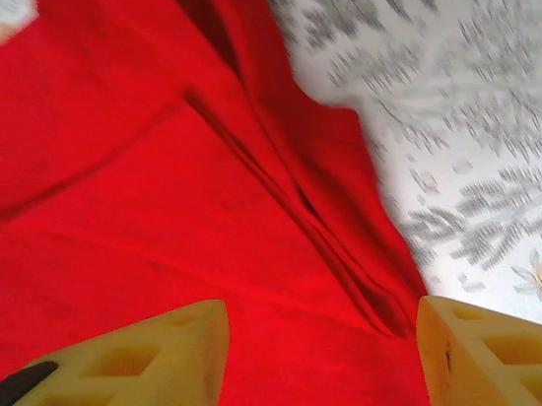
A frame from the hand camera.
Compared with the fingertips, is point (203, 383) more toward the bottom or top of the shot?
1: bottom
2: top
1: bottom
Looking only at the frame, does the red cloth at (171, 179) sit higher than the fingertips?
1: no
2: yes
2: yes
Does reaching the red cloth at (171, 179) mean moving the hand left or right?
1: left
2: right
1: left
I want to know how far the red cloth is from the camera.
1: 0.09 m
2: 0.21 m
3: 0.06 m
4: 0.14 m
2: 0.21 m
